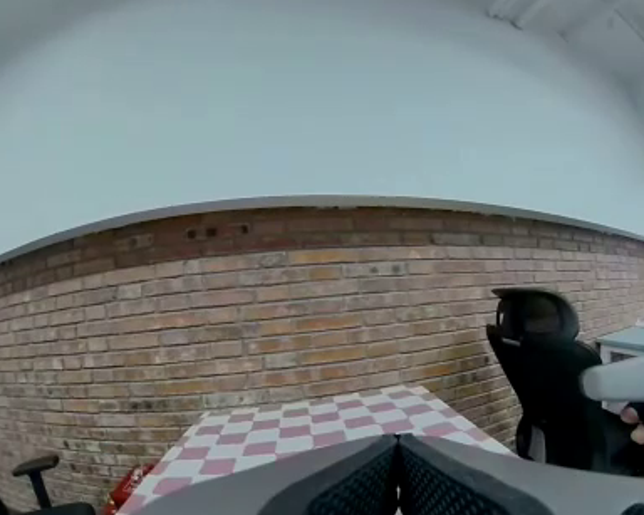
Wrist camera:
how much further is point <465, 212> than point <542, 324> from the cam It's 45.6 centimetres deeper.
Point <618, 228> closer than 50 centimetres to the lens? no
Estimate depth: point <507, 405>. It's about 81.0 centimetres away.
I want to know how far point <460, 255> is from the camera. 93.5 centimetres or so.
Checking: how far is point <493, 428> from my camera right now? About 78.7 centimetres from the camera.
Find the depth of point <410, 193>. The camera is 83.2 centimetres from point <410, 193>.
